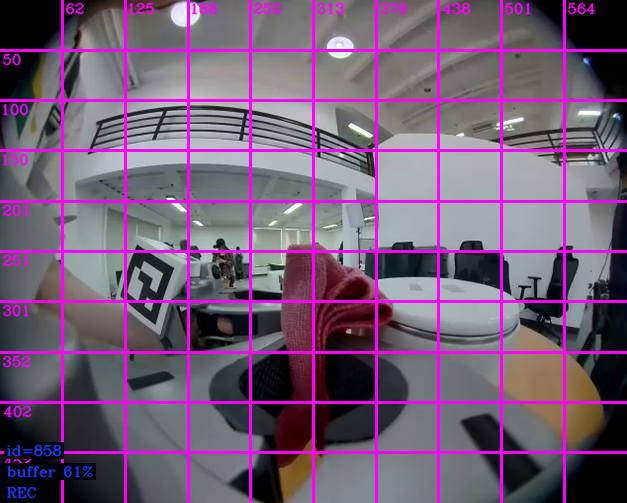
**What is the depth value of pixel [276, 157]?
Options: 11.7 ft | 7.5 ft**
7.5 ft

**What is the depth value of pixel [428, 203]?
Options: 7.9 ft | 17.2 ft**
7.9 ft

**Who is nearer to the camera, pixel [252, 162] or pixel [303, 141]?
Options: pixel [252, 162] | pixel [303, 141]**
pixel [252, 162]

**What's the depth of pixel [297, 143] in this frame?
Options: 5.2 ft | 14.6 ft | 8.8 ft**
8.8 ft

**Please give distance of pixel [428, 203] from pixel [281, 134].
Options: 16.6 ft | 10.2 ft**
10.2 ft

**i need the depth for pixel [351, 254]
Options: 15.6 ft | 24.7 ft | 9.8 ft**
9.8 ft

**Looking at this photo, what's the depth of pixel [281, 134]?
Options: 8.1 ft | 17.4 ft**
8.1 ft

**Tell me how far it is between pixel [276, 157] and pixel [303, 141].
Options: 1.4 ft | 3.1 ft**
3.1 ft

